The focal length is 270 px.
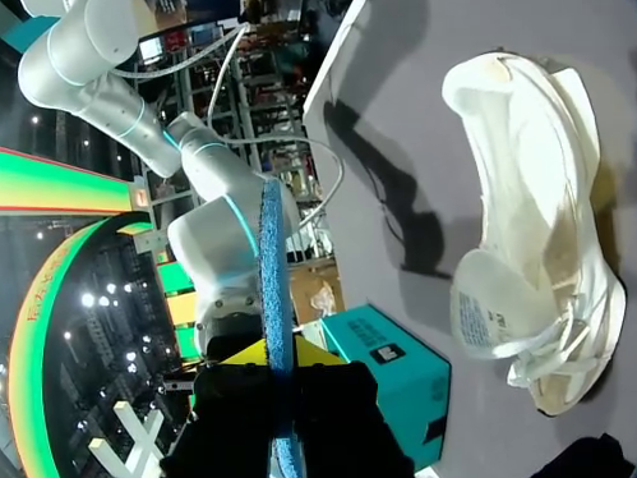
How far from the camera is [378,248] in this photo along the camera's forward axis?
23.09 inches

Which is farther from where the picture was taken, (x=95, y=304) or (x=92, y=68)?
(x=95, y=304)

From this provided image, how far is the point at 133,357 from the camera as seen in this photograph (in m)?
4.92

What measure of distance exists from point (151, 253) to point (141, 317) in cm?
171.9

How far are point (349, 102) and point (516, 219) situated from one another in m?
0.48

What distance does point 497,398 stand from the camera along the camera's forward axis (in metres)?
0.26

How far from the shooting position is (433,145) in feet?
1.06

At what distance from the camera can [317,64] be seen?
90.08 inches

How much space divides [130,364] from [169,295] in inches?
82.50

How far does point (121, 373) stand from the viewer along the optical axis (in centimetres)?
436.8

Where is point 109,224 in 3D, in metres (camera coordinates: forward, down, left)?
(4.394, -0.304, 4.325)

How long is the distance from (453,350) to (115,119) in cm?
69.9

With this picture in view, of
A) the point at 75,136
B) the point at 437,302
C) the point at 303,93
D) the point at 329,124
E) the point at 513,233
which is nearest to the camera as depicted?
the point at 513,233

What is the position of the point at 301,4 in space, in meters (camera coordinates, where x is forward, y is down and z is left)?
(2.052, -2.473, 0.103)

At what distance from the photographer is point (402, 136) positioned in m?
0.39

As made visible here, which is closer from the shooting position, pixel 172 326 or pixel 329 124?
pixel 329 124

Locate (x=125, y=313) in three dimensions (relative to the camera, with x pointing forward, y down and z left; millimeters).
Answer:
(5035, 1800, 4507)

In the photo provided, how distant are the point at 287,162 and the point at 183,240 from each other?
2108 millimetres

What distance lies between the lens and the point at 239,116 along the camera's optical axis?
209.9cm

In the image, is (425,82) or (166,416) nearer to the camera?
(425,82)

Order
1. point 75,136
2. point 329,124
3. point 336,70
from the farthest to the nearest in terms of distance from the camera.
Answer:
point 75,136 → point 329,124 → point 336,70

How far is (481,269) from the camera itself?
0.13 m

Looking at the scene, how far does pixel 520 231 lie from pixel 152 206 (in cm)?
235.8
